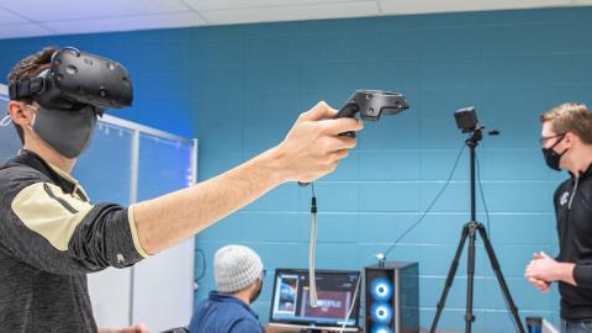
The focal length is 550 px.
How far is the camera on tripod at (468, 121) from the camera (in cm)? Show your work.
Edges: (463, 107), (470, 132)
Actual size ≈ 12.1 cm
Apparent size = √((470 − 463)² + (132 − 107)²) = 26 px
Depth = focal length × actual size / apparent size = 550 × 12.1 / 26 = 256.0 cm
